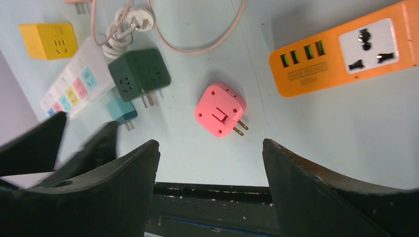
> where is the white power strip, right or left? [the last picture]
left
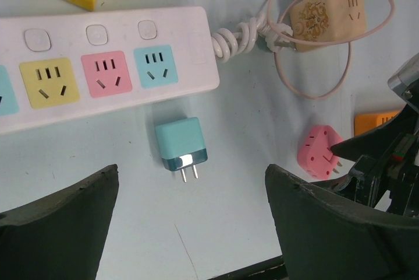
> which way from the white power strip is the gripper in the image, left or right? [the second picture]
right
